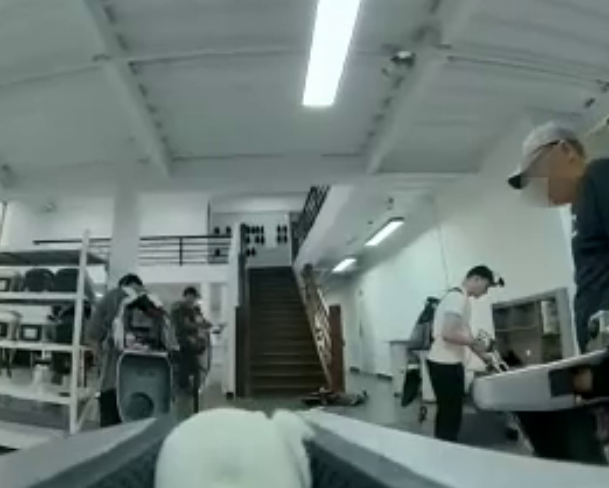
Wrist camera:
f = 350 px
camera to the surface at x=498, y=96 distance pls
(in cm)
289.4cm

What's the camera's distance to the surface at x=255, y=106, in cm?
280.0cm

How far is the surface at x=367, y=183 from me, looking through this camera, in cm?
387.0cm

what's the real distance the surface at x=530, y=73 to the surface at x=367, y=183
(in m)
1.875m

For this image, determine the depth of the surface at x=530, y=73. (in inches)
102.0in

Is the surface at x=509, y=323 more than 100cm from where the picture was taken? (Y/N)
Y

